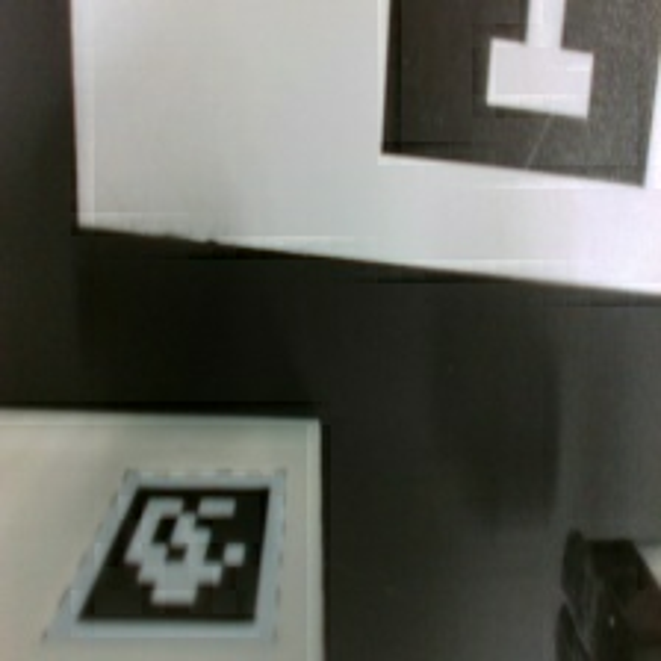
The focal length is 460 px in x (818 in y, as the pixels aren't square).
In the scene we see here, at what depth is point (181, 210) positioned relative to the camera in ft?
0.273

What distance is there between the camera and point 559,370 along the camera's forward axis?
9.0cm

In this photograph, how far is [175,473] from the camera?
0.076 metres

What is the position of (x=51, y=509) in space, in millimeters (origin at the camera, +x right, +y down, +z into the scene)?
(-42, 15, 69)

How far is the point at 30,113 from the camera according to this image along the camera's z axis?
80mm

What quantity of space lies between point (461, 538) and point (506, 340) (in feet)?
0.079

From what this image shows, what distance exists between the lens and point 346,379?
88 mm

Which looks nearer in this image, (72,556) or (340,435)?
(72,556)

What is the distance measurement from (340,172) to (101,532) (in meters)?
0.049

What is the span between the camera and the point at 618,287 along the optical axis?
0.289 feet

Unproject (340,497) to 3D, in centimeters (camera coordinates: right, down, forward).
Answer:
(0.1, 1.9, 9.2)

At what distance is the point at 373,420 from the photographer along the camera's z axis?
90 mm

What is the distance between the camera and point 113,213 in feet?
0.271

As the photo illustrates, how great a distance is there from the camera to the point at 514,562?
0.311ft

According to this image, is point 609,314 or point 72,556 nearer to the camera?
point 72,556

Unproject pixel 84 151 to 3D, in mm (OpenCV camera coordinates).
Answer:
(-44, -17, 81)

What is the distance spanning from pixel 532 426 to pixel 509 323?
0.013m

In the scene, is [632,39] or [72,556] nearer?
[72,556]

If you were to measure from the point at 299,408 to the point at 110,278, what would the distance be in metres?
0.037

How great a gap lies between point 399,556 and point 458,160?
4.5 centimetres

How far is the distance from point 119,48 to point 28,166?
0.020m
